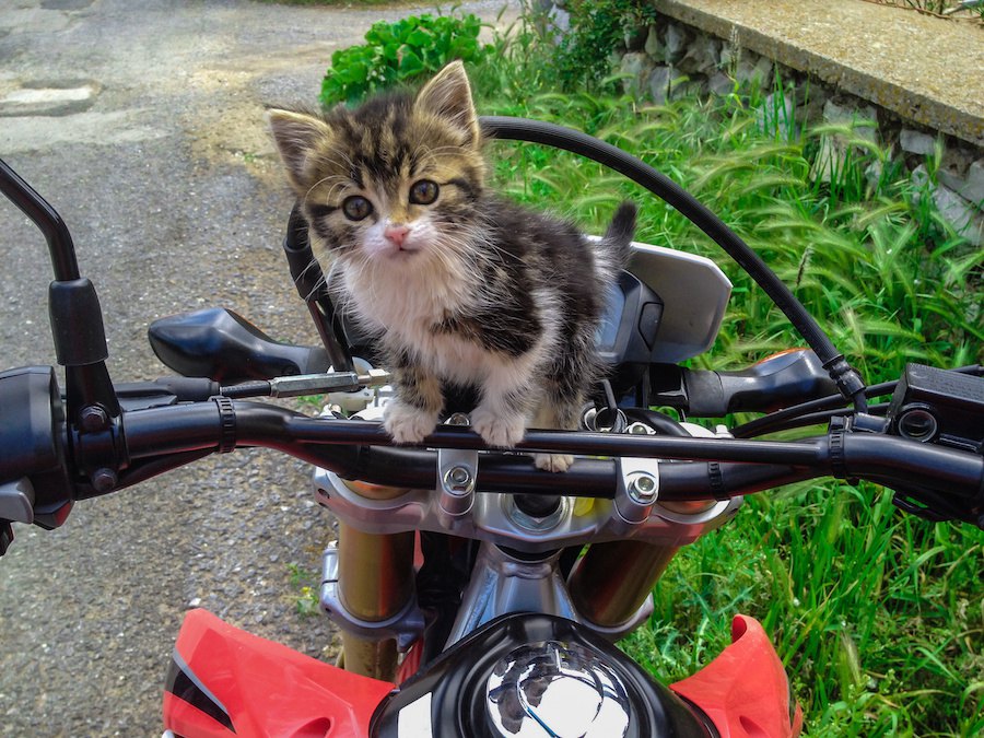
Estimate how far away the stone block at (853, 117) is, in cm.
419.9
